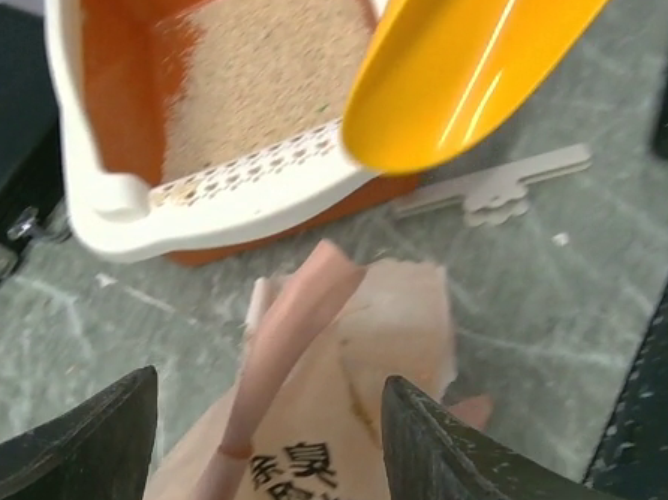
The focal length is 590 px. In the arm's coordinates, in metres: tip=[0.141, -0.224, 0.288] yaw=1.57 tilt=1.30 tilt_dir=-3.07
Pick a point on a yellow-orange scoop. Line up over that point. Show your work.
Yellow-orange scoop: at (480, 24)
Spot straight below the gripper: (343, 448)
Offset right in the image ≈ 0.062 m
Offset up in the image ≈ 0.092 m
Image right, in the arm's axes = (cos(yaw), sin(yaw)) = (cos(1.57), sin(1.57)) = (0.001, 1.000)
Image up, in the arm's axes = (-sin(yaw), cos(yaw)) = (-1.000, 0.001)
Move = offset right · image right + offset up · image up = 0.062 · (0.001, 1.000) + 0.092 · (-1.000, 0.001) = (-0.092, 0.062) m
New position = tip + move = (0.141, -0.224) + (-0.092, 0.062) = (0.049, -0.162) m
Distance to move = √((-0.092)² + 0.062²) = 0.111 m
Lined up before the move (within 0.02 m)? 0.111 ≥ 0.02, so no
